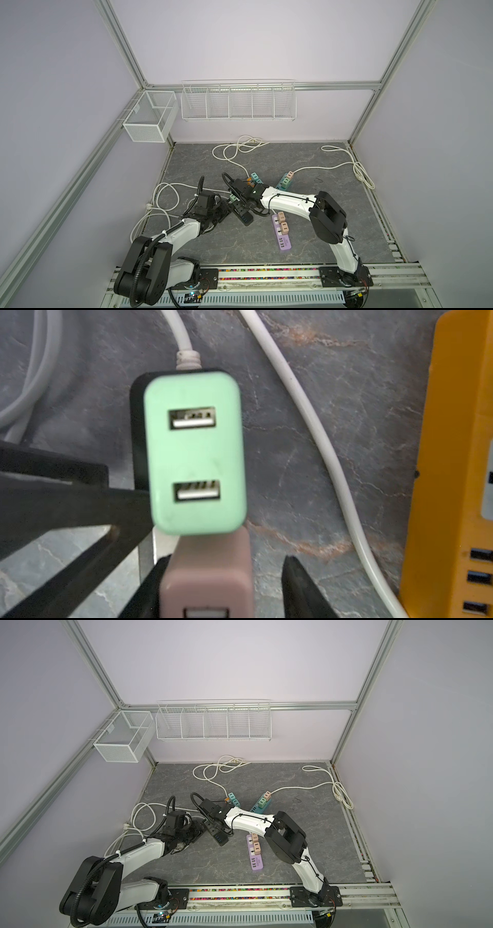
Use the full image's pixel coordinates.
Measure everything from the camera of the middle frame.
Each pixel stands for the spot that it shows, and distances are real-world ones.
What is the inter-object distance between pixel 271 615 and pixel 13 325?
21.5 cm

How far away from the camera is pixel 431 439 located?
140 millimetres

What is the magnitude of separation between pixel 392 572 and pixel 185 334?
167mm

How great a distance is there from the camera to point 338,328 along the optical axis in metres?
0.14

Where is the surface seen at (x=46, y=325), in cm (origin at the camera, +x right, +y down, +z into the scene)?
(-11.2, -7.2, 12.4)

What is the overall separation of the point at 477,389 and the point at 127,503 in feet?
0.50

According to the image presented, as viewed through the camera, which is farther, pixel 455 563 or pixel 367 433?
pixel 367 433

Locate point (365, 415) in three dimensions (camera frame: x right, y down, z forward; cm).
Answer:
(6.6, -2.6, 14.4)

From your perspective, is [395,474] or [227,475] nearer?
[227,475]

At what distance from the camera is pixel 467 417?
0.12m

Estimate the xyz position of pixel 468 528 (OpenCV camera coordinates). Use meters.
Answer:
(0.096, 0.025, 0.122)

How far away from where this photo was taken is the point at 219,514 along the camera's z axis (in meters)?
0.07

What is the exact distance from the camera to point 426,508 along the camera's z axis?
142 mm

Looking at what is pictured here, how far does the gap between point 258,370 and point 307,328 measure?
0.117 ft

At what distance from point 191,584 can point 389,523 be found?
4.92 inches

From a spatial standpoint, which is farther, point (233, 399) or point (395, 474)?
point (395, 474)

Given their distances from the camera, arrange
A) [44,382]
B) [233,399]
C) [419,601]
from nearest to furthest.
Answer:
[233,399], [44,382], [419,601]

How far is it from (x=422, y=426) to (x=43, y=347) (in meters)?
0.22

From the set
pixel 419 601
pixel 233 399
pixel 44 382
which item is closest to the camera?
pixel 233 399

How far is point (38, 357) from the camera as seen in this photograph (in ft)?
0.41

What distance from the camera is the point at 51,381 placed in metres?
0.13

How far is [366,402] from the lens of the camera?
144mm

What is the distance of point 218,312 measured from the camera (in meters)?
0.13
